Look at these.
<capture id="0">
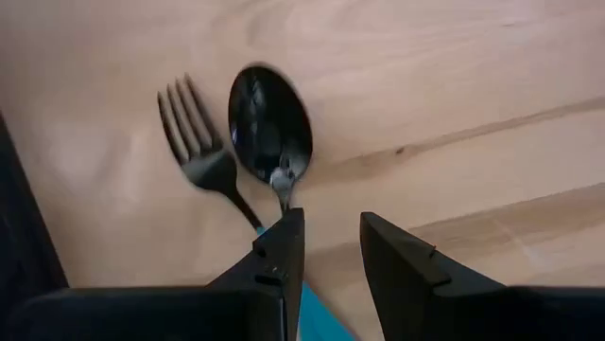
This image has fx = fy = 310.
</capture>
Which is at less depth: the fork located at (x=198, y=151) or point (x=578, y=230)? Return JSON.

{"answer": "fork located at (x=198, y=151)"}

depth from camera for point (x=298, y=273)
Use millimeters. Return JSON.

{"answer_mm": 92}

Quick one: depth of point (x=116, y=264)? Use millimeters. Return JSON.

{"answer_mm": 177}

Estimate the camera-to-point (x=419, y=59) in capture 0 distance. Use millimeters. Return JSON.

{"answer_mm": 159}

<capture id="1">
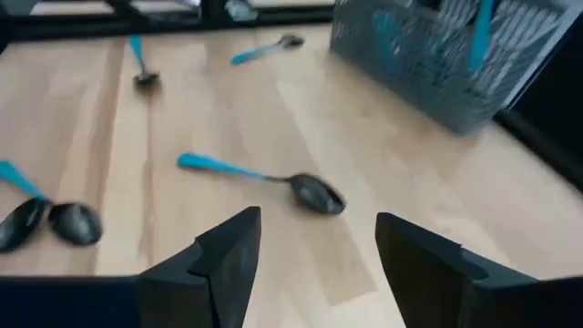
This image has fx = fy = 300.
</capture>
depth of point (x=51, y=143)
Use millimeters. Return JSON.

{"answer_mm": 353}

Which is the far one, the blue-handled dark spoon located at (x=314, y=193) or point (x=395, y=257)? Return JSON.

{"answer": "blue-handled dark spoon located at (x=314, y=193)"}

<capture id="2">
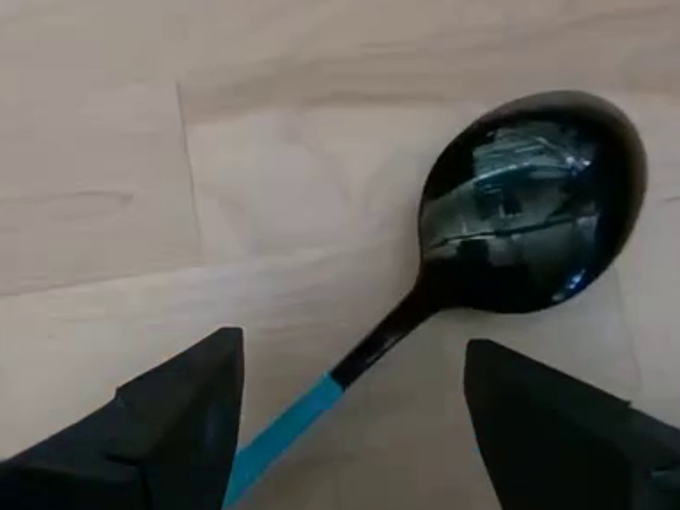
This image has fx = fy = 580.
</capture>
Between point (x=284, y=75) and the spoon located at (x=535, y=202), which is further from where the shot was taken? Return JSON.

{"answer": "point (x=284, y=75)"}

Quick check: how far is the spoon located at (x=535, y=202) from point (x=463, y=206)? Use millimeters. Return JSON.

{"answer_mm": 14}

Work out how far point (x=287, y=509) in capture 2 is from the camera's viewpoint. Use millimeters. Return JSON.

{"answer_mm": 126}

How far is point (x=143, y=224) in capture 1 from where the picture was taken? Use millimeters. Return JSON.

{"answer_mm": 288}

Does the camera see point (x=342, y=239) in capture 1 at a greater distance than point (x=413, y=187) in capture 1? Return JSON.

{"answer": false}

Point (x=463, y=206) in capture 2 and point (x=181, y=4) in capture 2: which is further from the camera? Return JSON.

{"answer": "point (x=181, y=4) in capture 2"}

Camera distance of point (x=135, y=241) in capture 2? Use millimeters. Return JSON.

{"answer_mm": 134}

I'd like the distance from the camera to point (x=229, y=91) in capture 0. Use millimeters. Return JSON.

{"answer_mm": 163}

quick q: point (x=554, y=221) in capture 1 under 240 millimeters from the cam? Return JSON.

{"answer": false}

